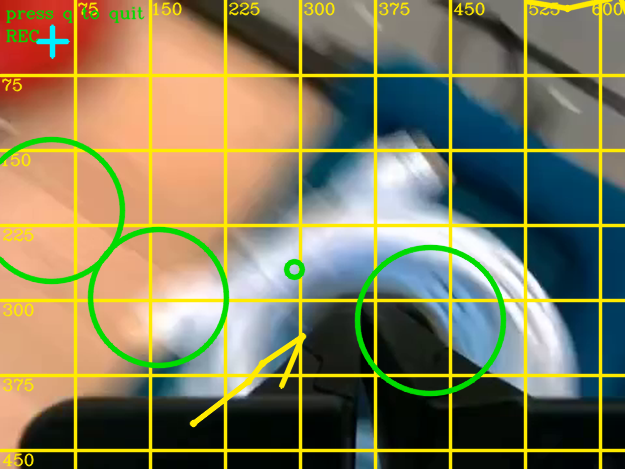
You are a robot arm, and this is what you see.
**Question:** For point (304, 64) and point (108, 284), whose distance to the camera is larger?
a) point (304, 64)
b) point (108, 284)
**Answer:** a

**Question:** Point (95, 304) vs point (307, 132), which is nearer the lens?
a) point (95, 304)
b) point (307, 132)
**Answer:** a

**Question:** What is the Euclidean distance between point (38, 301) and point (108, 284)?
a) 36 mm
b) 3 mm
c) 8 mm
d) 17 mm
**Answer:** a

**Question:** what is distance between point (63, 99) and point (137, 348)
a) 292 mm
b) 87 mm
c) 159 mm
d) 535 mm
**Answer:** c

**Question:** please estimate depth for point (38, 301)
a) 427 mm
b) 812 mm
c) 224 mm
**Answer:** c

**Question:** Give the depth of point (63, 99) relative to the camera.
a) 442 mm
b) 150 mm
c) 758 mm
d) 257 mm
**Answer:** d

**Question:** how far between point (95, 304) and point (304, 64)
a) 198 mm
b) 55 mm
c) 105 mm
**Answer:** a

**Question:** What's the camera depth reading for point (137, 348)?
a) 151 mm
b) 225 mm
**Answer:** b

